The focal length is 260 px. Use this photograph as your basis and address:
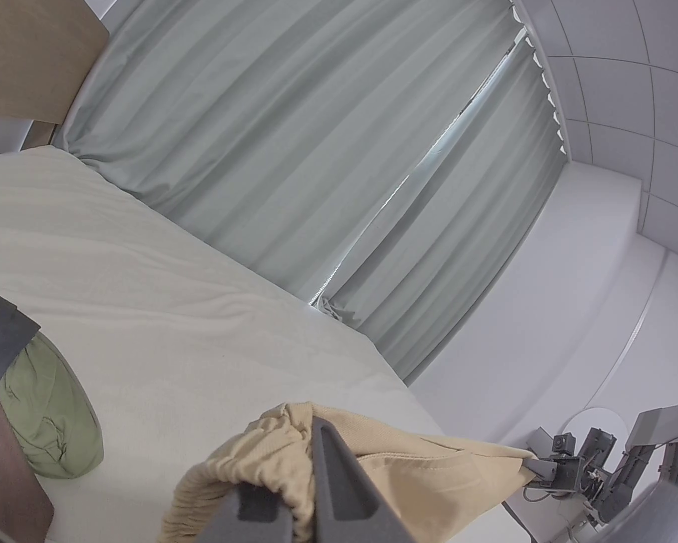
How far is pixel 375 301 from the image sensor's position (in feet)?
5.300

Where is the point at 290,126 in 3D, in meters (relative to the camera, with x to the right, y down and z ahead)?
(-0.188, -0.612, 1.001)

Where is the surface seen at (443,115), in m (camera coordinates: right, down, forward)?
(0.602, -0.862, 1.302)

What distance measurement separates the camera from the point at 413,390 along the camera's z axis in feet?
7.003

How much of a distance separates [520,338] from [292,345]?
196.9cm

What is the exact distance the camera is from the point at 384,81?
1.080 meters

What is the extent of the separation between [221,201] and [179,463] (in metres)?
1.003

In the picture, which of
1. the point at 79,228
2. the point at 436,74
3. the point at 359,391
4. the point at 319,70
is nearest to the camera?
the point at 79,228

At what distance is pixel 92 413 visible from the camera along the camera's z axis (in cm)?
16.5

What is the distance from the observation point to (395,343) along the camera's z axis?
1.864m

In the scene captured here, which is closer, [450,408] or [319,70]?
[319,70]

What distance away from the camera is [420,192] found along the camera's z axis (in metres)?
1.446

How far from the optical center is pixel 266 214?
1.123 m

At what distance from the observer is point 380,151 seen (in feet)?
4.028

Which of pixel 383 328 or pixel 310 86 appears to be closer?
pixel 310 86

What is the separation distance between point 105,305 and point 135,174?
29.93 inches

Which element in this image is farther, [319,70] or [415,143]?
[415,143]

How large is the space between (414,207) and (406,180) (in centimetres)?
16.9

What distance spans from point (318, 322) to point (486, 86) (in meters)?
1.789

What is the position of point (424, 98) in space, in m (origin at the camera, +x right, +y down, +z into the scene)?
(0.468, -0.899, 1.210)

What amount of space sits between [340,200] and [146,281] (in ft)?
3.169

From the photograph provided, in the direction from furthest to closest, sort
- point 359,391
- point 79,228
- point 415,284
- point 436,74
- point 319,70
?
1. point 415,284
2. point 436,74
3. point 319,70
4. point 359,391
5. point 79,228

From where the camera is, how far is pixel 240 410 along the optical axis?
376mm
